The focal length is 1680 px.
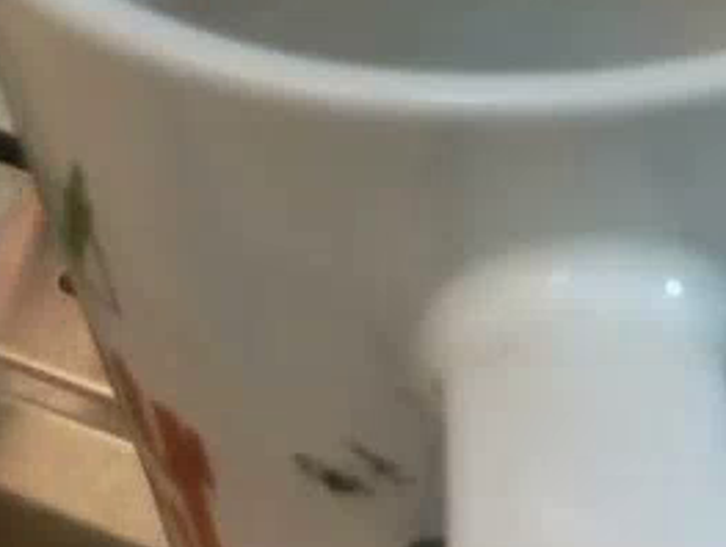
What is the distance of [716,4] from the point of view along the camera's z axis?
7.02 inches

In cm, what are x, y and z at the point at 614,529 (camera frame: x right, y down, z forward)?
(1.4, 1.4, 9.3)

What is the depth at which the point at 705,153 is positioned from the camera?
0.101 metres

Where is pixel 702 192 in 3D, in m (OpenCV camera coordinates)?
(0.021, -0.005, 0.103)

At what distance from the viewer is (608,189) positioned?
0.335 ft

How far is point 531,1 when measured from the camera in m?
0.184

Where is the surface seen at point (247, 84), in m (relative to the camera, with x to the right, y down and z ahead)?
(-0.007, -0.011, 0.100)

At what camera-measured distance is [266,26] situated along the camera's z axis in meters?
0.173

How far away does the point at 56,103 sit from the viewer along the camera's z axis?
0.387ft

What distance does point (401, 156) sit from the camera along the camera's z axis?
10.1 cm

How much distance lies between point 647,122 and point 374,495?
40mm

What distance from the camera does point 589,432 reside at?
0.097m

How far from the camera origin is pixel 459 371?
104 millimetres

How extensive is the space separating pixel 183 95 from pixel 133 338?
0.035m

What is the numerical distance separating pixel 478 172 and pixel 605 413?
0.054 feet
